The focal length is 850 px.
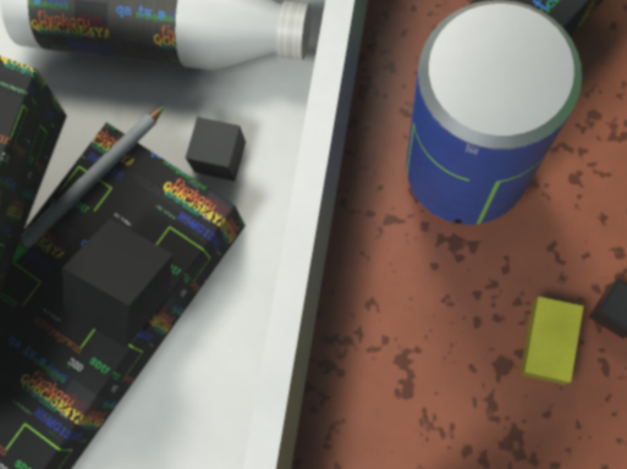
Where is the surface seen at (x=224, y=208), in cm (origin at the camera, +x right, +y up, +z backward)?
(-4.4, 1.3, -42.0)

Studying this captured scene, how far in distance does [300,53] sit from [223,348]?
0.161 metres

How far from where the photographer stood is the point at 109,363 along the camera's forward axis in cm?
40.4

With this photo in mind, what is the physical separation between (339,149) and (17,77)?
0.575 feet

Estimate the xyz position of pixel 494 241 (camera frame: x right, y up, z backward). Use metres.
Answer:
(0.096, -0.004, -0.450)

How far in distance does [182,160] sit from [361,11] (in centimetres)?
12.6

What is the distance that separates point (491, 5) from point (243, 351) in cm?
21.0

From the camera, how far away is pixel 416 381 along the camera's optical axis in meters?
0.433

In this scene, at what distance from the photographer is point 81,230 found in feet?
1.385

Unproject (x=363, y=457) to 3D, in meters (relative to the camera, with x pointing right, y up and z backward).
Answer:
(0.025, -0.113, -0.425)

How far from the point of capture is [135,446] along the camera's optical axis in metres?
0.431

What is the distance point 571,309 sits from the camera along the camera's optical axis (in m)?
0.423

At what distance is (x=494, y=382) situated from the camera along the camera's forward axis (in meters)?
0.431

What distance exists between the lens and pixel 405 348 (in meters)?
0.438

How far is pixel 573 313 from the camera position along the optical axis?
1.386 ft

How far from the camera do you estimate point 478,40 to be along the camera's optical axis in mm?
347
